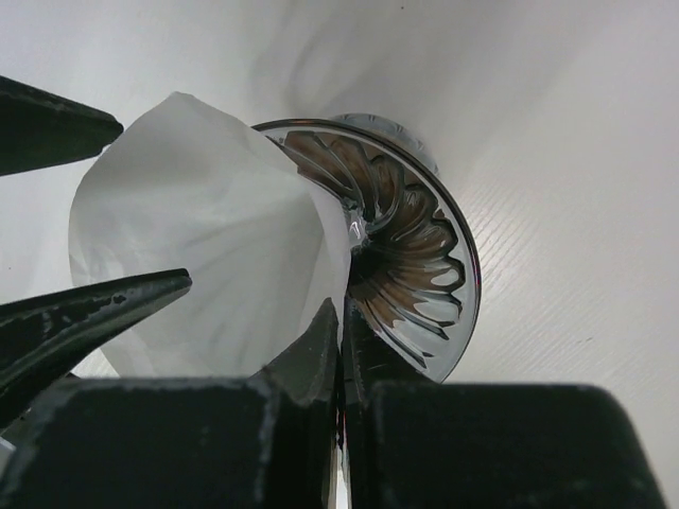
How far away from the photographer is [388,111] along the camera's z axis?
0.265m

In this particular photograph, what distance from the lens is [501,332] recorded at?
0.304 meters

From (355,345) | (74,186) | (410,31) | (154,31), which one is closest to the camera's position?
(355,345)

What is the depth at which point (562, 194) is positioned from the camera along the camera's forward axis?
265 millimetres

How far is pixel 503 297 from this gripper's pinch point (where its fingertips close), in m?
0.185

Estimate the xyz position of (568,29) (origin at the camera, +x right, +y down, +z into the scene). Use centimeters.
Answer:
(12.8, -13.1, 23.5)

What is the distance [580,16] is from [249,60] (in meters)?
0.199

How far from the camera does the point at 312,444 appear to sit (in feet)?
0.172

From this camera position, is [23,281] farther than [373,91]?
Yes

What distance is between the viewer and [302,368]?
0.083 metres

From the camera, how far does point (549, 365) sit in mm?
307

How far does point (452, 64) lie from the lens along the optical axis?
0.821ft

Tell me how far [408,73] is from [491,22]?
0.054 m

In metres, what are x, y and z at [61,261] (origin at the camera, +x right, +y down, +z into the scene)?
(-0.238, 0.003, 0.345)

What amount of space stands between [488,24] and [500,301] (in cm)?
17.9

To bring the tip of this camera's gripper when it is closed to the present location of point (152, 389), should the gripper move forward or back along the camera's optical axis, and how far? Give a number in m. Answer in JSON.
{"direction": "back", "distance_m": 0.115}

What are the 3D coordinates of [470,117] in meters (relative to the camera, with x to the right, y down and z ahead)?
(0.079, -0.088, 0.259)

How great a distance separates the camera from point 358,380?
7.6 centimetres

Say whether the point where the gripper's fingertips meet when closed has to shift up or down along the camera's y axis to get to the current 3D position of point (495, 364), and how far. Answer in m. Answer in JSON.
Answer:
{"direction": "down", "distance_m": 0.064}

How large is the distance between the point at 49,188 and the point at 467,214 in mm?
319

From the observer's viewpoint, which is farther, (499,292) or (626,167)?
(499,292)

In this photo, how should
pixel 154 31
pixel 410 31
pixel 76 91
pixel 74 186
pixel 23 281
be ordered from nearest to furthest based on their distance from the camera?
pixel 410 31 < pixel 154 31 < pixel 76 91 < pixel 74 186 < pixel 23 281

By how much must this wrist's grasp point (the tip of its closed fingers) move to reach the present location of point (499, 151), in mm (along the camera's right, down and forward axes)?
(99, -84, 113)

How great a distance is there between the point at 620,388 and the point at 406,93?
263mm

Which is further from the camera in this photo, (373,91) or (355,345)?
(373,91)

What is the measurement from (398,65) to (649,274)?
0.215 meters

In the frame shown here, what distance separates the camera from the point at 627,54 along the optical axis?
0.769 ft
